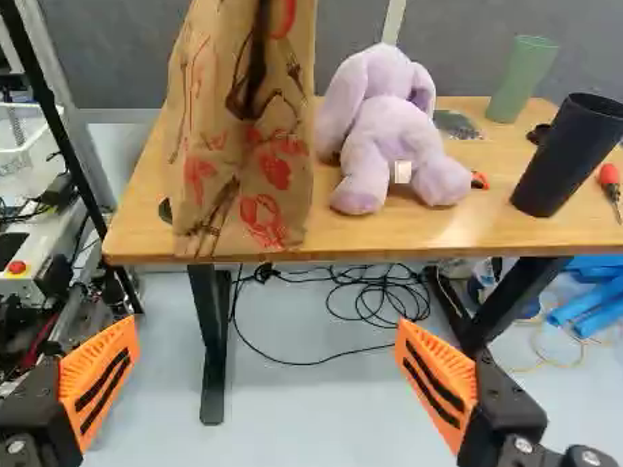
gripper aperture needed for the black cup near x=589, y=125? Tell me briefly. Around 79 mm, I'd say.
Who's closer to the camera, the brown paper bag near x=236, y=111 or the black cup near x=589, y=125? Tell me briefly. That would be the brown paper bag.
Checking: how far is the brown paper bag near x=236, y=111 from the black cup near x=589, y=125? Tell me briefly. About 466 mm, straight-line.
Compute the depth of the lilac plush toy near x=376, y=111 in camera coordinates. Tell me briefly. That's 515 mm.
